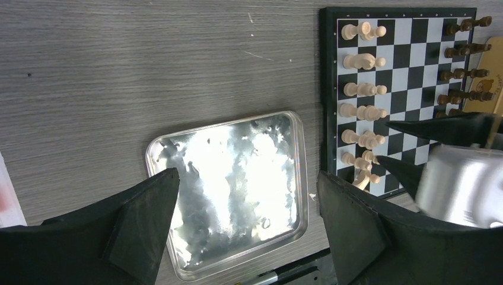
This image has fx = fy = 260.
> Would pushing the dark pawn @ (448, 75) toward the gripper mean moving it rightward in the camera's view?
no
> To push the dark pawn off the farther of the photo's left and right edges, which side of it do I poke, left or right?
right
